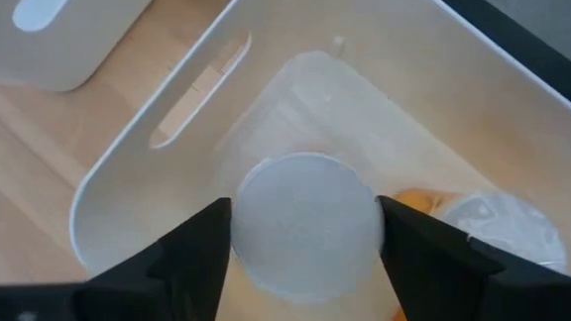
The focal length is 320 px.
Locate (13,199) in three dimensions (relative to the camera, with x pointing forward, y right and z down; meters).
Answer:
(0.187, -0.165, 0.024)

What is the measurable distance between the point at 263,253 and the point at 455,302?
4.9 centimetres

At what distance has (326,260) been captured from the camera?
0.305ft

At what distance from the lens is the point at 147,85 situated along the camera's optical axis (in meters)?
0.183

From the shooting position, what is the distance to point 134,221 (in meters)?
0.128

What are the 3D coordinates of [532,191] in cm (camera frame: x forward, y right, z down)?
(16.8, 12.7, 1.6)

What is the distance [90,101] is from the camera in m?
0.185

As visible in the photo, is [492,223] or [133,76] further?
[133,76]

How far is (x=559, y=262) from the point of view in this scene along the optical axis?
106mm

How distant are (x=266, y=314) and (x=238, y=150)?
93 mm

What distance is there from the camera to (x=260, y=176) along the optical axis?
9.4cm

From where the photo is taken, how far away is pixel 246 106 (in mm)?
178

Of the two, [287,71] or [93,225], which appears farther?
[287,71]

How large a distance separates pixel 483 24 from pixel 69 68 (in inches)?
8.66

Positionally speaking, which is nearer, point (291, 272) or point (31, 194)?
point (291, 272)

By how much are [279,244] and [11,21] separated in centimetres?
13.1

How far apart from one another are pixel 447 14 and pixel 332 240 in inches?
2.94

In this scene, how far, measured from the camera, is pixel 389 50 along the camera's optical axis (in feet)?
0.510

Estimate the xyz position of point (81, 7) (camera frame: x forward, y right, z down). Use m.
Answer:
(0.140, -0.092, -0.069)

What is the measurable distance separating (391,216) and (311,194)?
2.4 centimetres

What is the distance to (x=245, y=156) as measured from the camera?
0.586 feet
